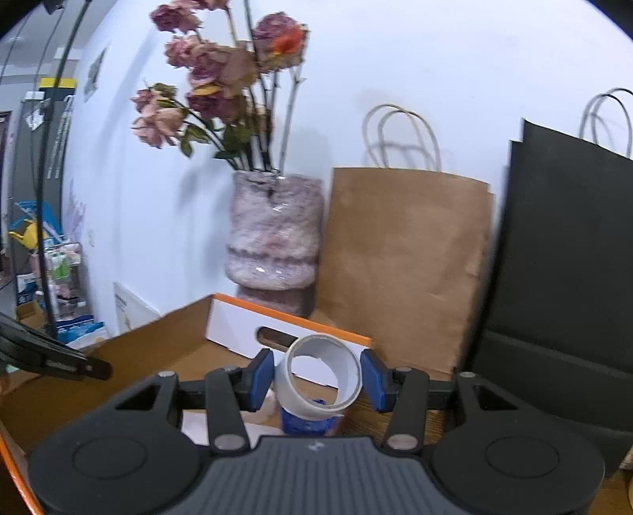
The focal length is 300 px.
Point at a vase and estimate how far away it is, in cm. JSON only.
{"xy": [275, 213], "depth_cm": 34.6}
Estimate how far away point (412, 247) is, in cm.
31.5
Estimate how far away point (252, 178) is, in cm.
33.1
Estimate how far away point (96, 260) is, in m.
1.124
